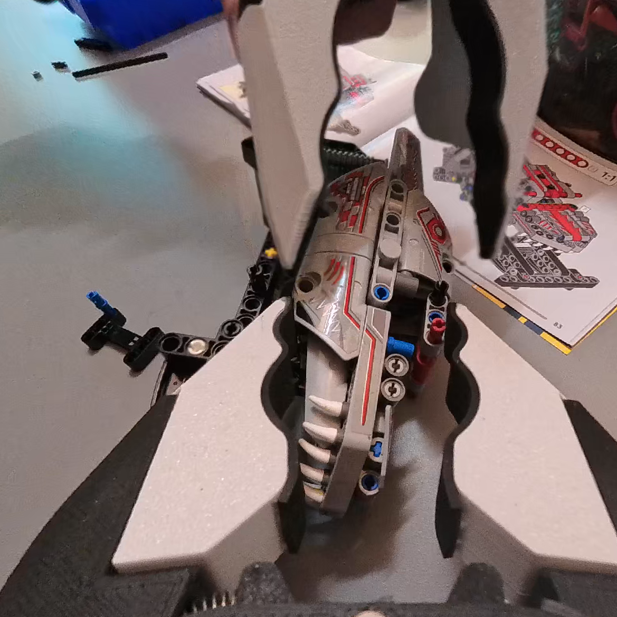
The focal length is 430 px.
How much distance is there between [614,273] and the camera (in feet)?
0.626

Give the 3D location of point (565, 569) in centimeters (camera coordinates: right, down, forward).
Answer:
(3.7, 3.8, 5.3)

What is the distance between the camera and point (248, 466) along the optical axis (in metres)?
0.076

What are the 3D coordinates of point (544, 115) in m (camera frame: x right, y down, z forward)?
(0.152, -0.121, 0.262)

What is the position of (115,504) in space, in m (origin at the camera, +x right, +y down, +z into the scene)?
(-0.030, 0.032, 0.072)

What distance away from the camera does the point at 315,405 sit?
0.399ft

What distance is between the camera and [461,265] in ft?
0.715

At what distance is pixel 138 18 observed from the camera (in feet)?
1.611

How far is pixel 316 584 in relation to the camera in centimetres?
14.4

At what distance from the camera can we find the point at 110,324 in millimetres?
241

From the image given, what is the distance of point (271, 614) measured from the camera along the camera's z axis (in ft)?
0.163

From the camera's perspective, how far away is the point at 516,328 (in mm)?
187

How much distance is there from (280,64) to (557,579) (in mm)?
122
